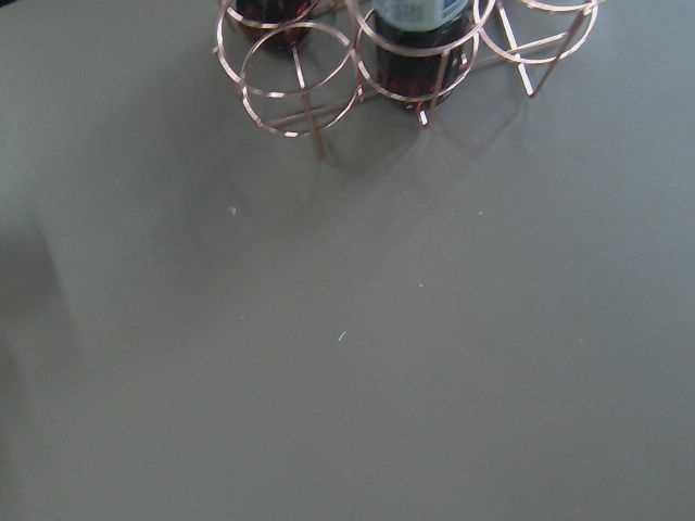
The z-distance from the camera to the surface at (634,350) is 391mm.
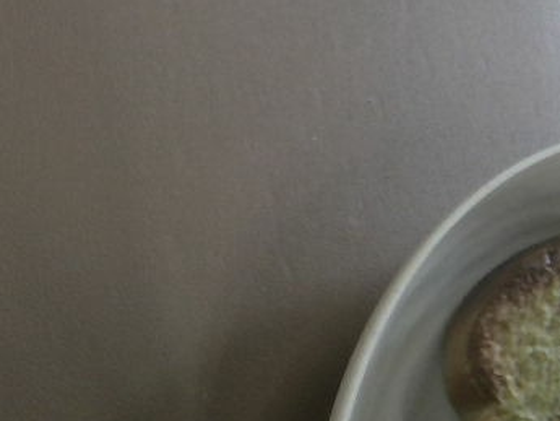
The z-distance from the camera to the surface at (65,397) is 158mm.
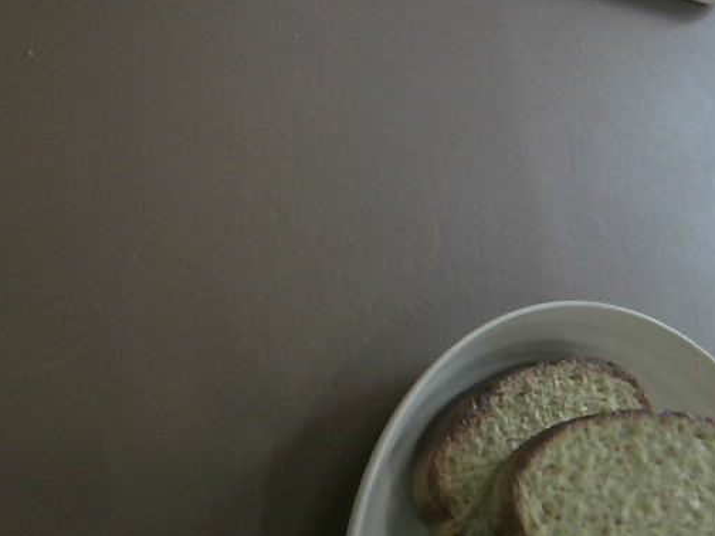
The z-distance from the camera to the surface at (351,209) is 246mm.
